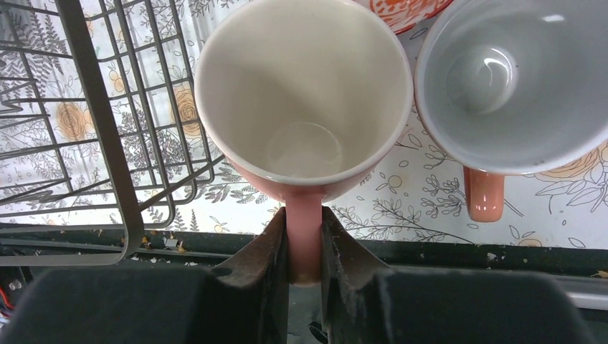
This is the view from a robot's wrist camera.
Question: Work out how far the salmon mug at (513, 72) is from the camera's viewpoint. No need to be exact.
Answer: Approx. 17 cm

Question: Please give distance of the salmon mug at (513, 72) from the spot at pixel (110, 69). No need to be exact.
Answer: Approx. 31 cm

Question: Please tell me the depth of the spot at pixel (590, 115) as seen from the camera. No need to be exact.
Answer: Approx. 10 cm

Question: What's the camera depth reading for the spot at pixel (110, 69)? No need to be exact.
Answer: Approx. 27 cm

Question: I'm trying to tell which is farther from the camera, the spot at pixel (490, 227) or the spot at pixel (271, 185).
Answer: The spot at pixel (490, 227)

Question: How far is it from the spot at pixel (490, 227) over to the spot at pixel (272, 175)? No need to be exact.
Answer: Approx. 17 cm

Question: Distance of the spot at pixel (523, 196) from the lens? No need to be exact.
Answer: Approx. 19 cm

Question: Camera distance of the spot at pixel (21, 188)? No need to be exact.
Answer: Approx. 36 cm

